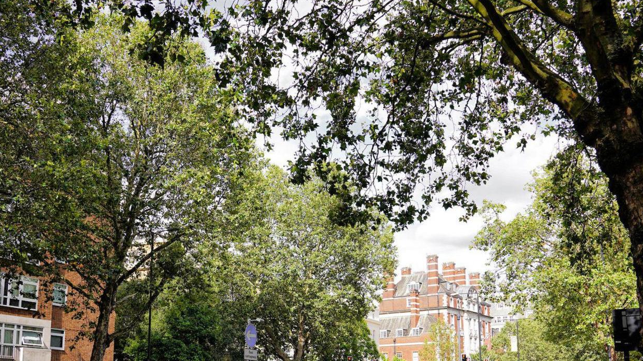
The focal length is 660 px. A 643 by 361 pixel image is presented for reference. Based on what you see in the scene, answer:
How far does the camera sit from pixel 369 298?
4466 cm

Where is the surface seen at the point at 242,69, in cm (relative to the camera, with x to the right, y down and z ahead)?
(-129, -181, 1098)

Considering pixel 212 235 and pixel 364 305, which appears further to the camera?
pixel 364 305

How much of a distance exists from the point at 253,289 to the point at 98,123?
1779 cm

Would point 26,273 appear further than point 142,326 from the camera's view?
No

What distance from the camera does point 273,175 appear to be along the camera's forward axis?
4320 centimetres

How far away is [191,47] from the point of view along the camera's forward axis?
28.2 meters

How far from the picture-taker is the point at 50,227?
21.4 metres

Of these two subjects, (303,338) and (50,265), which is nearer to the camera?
(50,265)

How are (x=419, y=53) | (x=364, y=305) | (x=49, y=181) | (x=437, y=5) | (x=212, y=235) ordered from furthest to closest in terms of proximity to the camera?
(x=364, y=305), (x=212, y=235), (x=49, y=181), (x=419, y=53), (x=437, y=5)

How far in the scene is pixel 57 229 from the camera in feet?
71.8

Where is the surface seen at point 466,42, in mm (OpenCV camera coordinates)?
(2411, -2285, 11033)

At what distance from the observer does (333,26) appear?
36.3 feet

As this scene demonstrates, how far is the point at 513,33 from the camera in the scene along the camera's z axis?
8190 mm

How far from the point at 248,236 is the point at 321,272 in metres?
10.7

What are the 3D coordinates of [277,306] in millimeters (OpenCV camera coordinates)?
(-2852, 8113, 42095)

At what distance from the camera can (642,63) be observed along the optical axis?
11.4 m

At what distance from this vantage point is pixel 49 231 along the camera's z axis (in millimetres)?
21494

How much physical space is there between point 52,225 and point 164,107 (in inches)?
300

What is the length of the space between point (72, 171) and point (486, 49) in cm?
1394

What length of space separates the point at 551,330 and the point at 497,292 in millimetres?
9223

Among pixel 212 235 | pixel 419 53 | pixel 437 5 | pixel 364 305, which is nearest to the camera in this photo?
pixel 437 5

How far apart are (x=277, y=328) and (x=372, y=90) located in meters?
33.4
